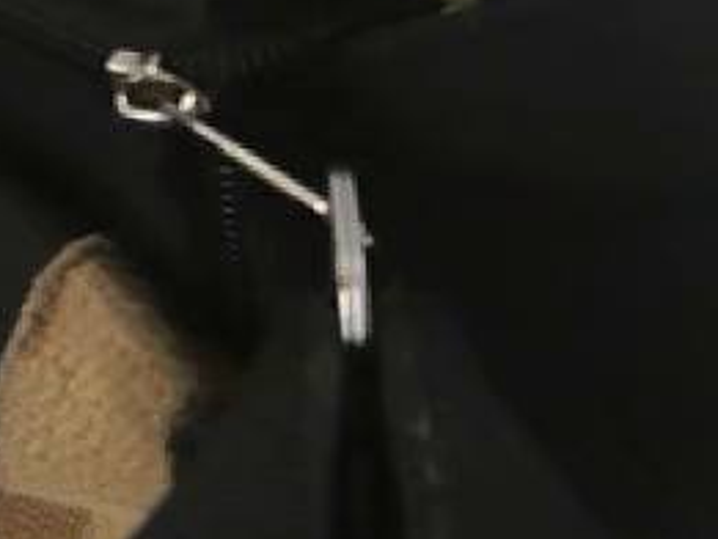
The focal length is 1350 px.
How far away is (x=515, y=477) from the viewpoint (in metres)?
0.090

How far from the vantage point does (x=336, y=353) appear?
0.106 m

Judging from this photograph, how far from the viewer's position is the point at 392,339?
10.8 cm

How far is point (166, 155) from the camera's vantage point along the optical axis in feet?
0.523

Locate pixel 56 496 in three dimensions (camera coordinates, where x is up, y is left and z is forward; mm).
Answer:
(-27, 37, 170)

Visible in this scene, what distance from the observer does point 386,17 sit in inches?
6.34

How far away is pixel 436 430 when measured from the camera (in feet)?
0.311

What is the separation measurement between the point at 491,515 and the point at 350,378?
0.022 metres

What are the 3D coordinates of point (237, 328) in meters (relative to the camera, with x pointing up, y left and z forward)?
(-0.007, 0.014, 0.162)

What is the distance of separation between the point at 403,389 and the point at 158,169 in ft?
0.225

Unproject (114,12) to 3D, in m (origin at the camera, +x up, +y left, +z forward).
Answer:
(0.030, 0.029, 0.157)

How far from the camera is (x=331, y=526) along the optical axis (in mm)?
88

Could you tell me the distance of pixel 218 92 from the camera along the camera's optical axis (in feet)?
0.503

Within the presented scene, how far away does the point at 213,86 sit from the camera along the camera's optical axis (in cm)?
15.2
